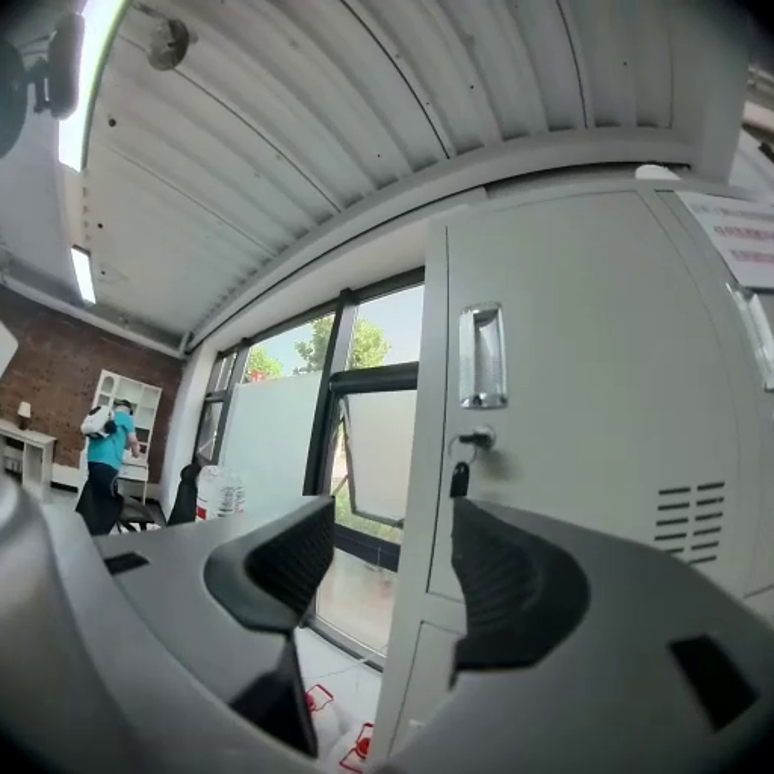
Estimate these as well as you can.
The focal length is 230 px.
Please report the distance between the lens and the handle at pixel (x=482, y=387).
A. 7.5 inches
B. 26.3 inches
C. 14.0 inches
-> A
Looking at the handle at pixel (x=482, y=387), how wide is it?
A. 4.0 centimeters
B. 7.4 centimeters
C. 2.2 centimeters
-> A
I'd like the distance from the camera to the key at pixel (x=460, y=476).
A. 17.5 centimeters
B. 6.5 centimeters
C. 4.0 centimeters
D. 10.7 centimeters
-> A
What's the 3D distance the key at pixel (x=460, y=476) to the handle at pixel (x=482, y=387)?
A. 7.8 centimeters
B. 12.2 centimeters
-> A
